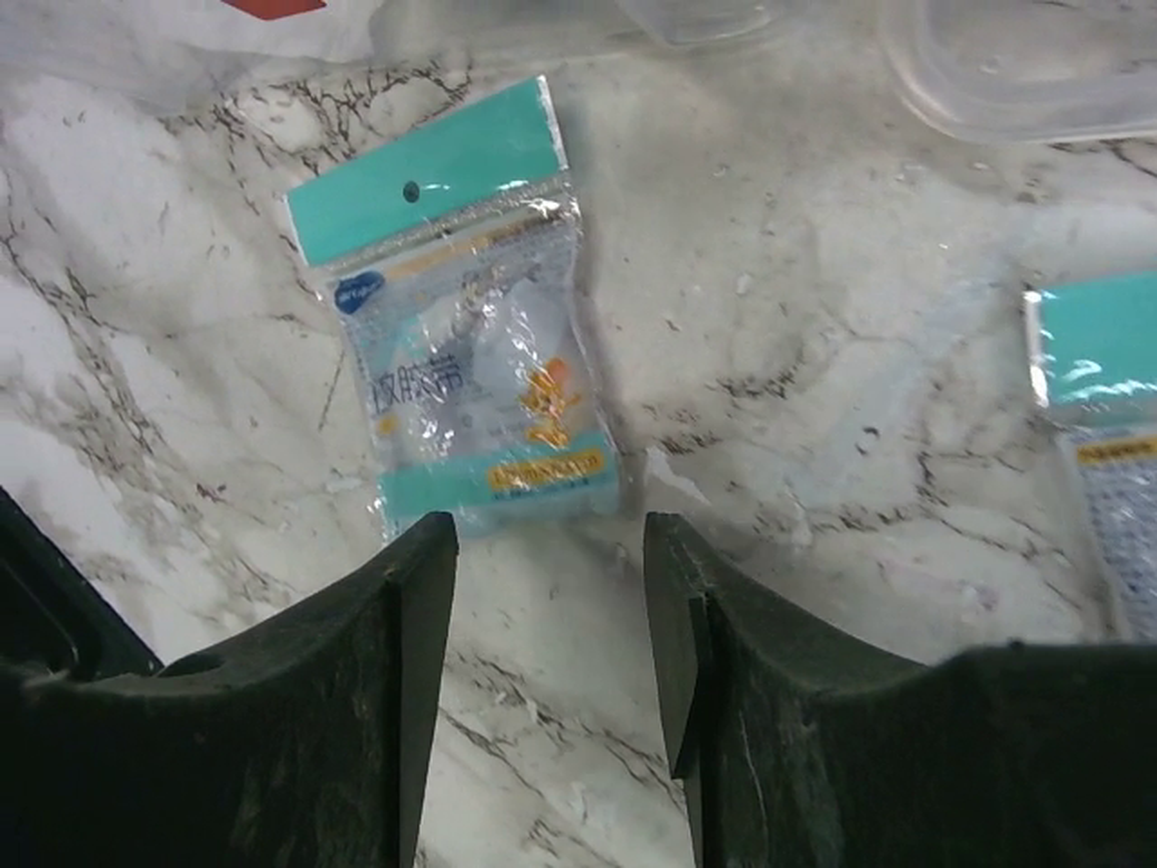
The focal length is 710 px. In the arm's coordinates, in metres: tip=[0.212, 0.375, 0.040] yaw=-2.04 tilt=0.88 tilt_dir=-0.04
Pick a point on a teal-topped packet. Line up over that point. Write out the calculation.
Teal-topped packet: pixel (440, 239)
Where the gripper would land: (570, 515)
Gap right in the picture ≈ -0.037 m
Gap up in the picture ≈ 0.063 m
Picture right, in the arm's axes = (cos(yaw), sin(yaw)) = (cos(-2.04), sin(-2.04)) = (-0.452, -0.892)
Picture up, in the arm's axes = (-sin(yaw), cos(yaw)) = (0.892, -0.452)
Move = gap right × picture right + gap up × picture up = -0.037 × (-0.452, -0.892) + 0.063 × (0.892, -0.452) = (0.073, 0.005) m
Goal = tip + move = (0.212, 0.375) + (0.073, 0.005) = (0.285, 0.380) m
Distance to move = √(0.073² + 0.005²) = 0.073 m
Lined up before the move (within 0.02 m)? 0.073 ≥ 0.02, so no
